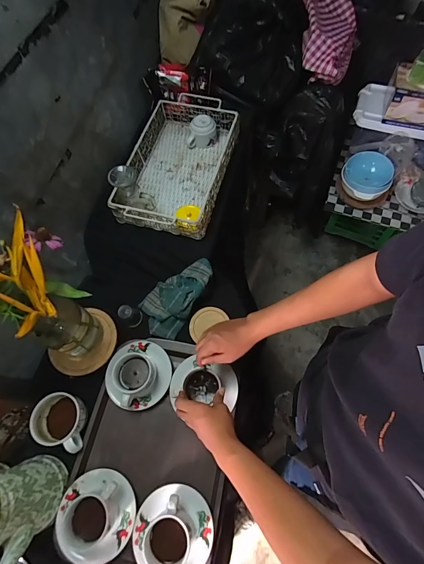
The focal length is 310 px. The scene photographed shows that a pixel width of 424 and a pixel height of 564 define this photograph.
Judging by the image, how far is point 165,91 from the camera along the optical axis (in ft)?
2.92

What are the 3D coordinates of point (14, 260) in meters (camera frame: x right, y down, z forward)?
(-0.303, -0.035, 0.491)

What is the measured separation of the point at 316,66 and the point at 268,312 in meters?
0.78

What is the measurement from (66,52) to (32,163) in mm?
246

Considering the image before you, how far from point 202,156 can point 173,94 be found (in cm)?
20.6

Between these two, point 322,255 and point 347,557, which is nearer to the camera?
point 347,557

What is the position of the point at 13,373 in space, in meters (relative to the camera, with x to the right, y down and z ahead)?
(-0.421, 0.192, 0.690)

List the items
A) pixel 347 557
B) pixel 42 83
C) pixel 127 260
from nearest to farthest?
pixel 347 557
pixel 42 83
pixel 127 260

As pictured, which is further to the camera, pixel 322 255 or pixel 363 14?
pixel 322 255

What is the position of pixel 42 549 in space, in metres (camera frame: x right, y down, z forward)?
(-0.303, 0.483, 0.597)

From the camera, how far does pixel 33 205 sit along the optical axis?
0.64 m

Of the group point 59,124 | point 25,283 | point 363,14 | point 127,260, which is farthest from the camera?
point 363,14

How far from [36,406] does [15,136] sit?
528mm

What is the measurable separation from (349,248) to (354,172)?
1.568ft

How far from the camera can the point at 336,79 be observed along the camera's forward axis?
0.89 meters

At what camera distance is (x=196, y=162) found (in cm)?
89.2

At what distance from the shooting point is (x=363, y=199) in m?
1.13

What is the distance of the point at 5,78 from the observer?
51.7 cm

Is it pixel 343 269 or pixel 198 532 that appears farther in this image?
pixel 198 532

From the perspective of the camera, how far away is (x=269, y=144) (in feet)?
3.48

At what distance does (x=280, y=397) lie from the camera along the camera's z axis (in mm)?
1265

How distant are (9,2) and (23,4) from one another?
0.03 meters

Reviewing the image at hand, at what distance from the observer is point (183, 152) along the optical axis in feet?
2.97
